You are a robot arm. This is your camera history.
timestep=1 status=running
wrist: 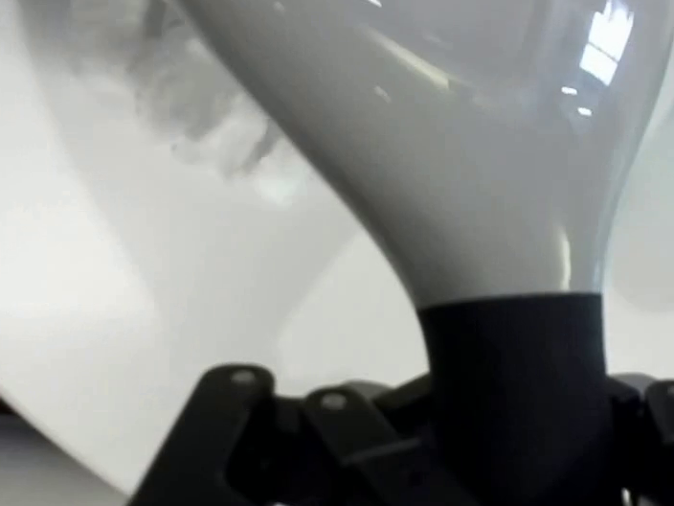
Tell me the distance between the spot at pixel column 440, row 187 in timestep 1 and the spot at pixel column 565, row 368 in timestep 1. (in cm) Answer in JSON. {"estimate_cm": 3.9}
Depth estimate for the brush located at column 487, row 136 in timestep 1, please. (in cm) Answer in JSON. {"estimate_cm": 12.3}
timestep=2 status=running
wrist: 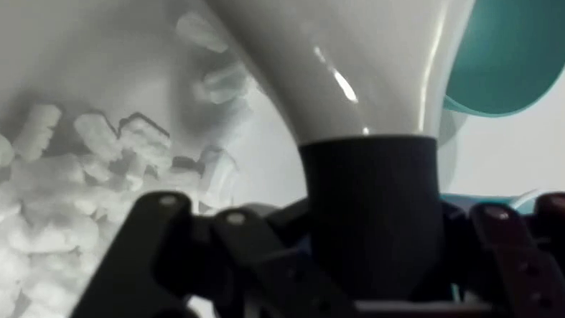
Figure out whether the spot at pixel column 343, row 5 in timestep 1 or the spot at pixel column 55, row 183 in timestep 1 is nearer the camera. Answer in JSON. {"estimate": "spot at pixel column 343, row 5 in timestep 1"}
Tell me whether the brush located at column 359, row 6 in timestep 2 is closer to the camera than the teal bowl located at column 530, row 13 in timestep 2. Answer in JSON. {"estimate": true}
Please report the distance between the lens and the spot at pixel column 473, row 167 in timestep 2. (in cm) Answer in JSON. {"estimate_cm": 41.7}
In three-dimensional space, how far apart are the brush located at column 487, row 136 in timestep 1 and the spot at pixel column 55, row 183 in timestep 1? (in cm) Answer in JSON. {"estimate_cm": 15.3}
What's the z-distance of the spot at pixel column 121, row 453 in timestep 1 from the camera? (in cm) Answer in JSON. {"estimate_cm": 27.3}
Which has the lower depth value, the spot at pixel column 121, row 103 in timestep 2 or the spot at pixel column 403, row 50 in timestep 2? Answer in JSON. {"estimate": "spot at pixel column 403, row 50 in timestep 2"}
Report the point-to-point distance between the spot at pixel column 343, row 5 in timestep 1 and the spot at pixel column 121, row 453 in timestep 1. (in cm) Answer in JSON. {"estimate_cm": 21.2}
